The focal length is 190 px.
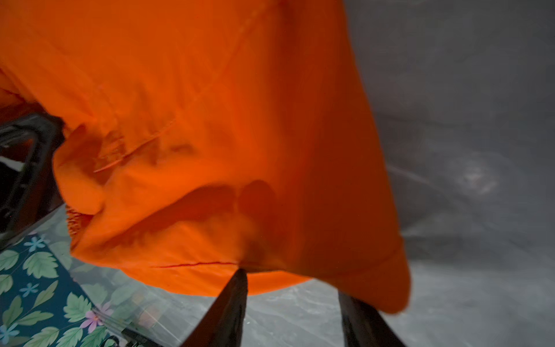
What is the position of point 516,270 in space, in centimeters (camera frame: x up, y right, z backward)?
(-3.8, 8.9, -7.6)

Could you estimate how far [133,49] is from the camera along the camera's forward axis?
0.09 meters

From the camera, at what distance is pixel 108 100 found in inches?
4.21

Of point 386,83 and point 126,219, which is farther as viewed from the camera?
point 126,219

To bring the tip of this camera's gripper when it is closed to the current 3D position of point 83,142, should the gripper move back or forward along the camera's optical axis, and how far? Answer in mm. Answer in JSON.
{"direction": "forward", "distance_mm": 34}

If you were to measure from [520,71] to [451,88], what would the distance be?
0.052 ft

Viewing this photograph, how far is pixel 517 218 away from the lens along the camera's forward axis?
0.227ft

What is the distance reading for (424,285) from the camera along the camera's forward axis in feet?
0.31

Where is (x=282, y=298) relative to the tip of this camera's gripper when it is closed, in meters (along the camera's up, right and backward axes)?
(-0.043, -0.005, -0.053)

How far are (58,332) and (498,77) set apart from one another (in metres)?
0.93

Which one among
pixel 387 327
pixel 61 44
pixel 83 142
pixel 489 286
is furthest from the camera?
pixel 83 142

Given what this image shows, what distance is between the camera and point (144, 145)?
0.10 metres

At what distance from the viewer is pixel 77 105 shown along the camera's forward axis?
126 mm

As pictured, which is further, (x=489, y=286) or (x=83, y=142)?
(x=83, y=142)

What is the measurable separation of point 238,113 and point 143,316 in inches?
17.90

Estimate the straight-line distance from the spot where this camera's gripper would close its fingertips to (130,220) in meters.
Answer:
0.11

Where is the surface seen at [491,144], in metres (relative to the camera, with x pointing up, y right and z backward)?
(0.007, 0.067, -0.064)

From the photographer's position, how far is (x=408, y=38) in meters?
0.06

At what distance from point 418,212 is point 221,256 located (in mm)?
95

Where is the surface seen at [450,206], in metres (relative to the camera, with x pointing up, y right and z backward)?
(-0.015, 0.063, -0.077)

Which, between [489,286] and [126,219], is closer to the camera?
[489,286]

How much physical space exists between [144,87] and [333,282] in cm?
11.7

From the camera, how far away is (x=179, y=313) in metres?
0.26

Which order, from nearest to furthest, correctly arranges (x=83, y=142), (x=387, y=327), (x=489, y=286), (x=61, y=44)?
(x=387, y=327), (x=489, y=286), (x=61, y=44), (x=83, y=142)

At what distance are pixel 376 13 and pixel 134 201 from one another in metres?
0.14

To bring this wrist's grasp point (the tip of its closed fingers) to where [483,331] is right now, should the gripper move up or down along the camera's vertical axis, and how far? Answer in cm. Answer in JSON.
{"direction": "down", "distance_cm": 2.3}

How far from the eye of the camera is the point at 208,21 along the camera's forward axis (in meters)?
0.07
